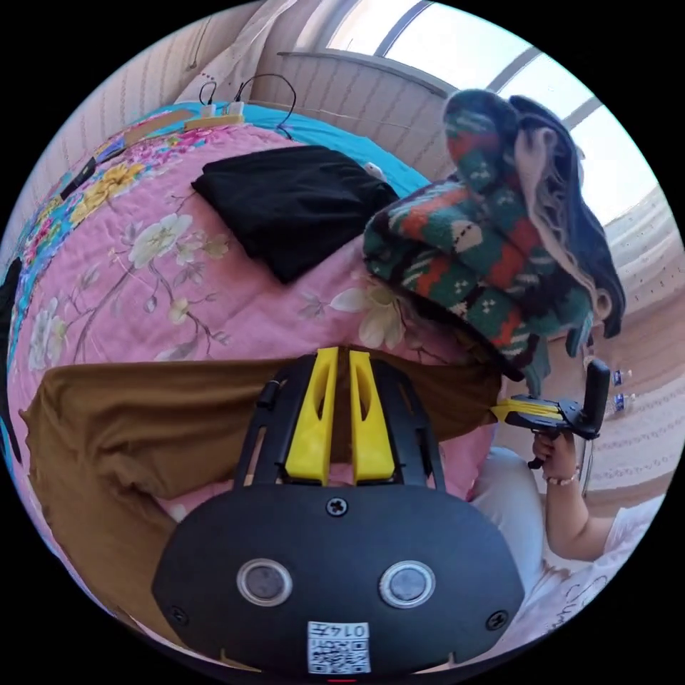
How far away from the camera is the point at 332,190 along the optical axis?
0.232m

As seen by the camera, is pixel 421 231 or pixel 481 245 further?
pixel 421 231

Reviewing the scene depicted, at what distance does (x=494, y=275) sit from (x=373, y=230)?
14.2 cm

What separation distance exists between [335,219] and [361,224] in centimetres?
4.9

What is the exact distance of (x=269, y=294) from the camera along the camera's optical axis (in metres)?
0.203

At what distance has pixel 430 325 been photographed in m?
0.259

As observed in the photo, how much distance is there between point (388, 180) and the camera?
317 mm

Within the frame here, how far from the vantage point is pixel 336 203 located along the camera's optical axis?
0.225 m

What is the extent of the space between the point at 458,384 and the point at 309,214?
28.3 centimetres

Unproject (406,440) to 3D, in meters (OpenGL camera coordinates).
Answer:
(0.023, -0.035, -0.070)

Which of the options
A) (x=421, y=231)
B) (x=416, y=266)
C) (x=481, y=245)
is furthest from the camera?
(x=416, y=266)

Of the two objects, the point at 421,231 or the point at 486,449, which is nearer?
the point at 421,231

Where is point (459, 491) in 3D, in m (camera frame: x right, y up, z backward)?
(0.161, -0.199, -0.213)

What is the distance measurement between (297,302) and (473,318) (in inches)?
7.17

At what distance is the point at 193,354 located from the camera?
0.530 feet

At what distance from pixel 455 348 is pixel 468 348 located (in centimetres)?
2.1

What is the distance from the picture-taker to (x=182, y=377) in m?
0.146

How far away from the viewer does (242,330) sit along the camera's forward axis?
183 mm

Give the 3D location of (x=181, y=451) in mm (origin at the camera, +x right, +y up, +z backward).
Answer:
(-147, -91, -130)

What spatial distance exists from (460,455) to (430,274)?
233 mm

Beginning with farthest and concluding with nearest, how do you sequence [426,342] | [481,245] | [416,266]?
[426,342], [416,266], [481,245]

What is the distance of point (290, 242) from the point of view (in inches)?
7.95

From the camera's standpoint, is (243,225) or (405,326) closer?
(243,225)
